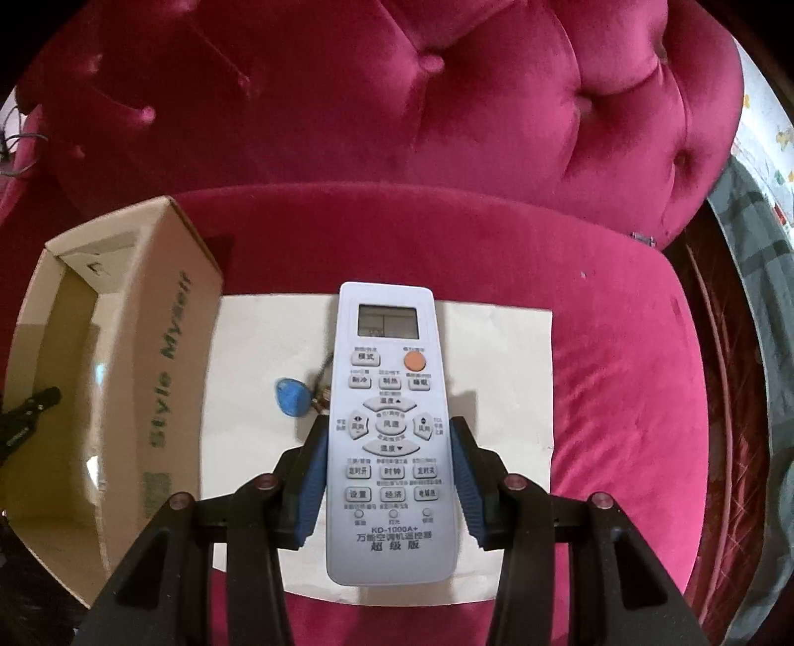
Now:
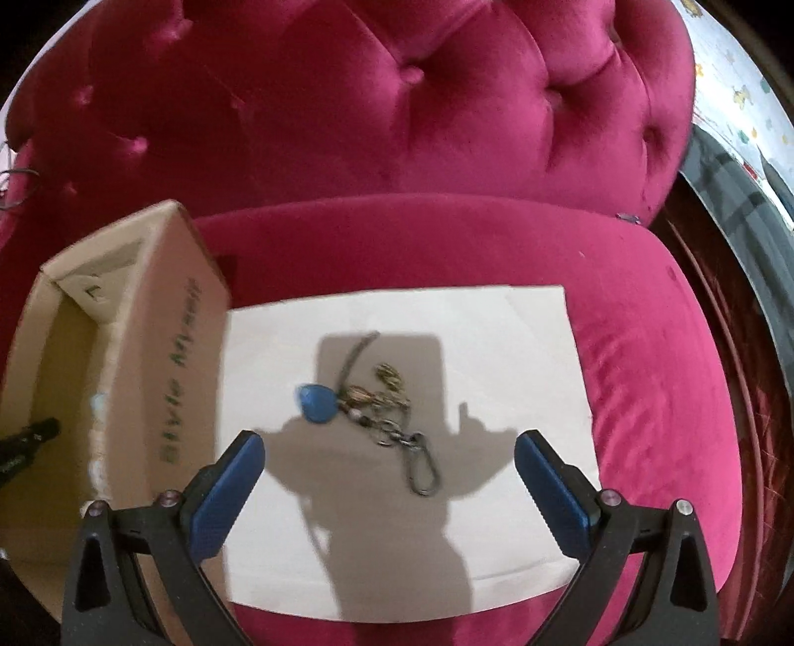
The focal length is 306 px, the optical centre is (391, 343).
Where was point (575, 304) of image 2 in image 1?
[562, 326]
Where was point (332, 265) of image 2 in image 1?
[323, 258]
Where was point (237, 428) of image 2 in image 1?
[220, 412]
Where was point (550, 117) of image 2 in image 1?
[576, 124]
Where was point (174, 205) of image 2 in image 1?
[167, 201]
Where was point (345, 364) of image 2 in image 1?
[322, 364]
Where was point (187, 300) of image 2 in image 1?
[178, 294]
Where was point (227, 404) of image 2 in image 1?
[212, 387]
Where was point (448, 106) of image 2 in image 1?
[465, 99]
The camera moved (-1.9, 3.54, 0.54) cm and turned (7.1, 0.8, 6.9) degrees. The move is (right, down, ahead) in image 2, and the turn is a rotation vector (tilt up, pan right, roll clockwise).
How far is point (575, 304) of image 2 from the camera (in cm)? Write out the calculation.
In image 1: (562, 326)
Lens distortion: too large to triangulate
Depth by eye ≈ 25.3 cm
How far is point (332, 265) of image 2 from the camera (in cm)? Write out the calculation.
In image 1: (323, 258)
Lens distortion: small
Without the rotation = (323, 258) rotated by (-7.1, -0.8, -6.9) degrees = (313, 306)
Disparity in y = 306 − 265 = 41 px
Pixels from centre = 306 − 343 = -37 px
Depth = (focal length × move down − pixels from centre × move ahead) / disparity = (306 × 3.54 − (-37) × 0.54) / 41 = (1083.24 − (-19.98)) / 41 = 1103.22 / 41 = 26.9 cm
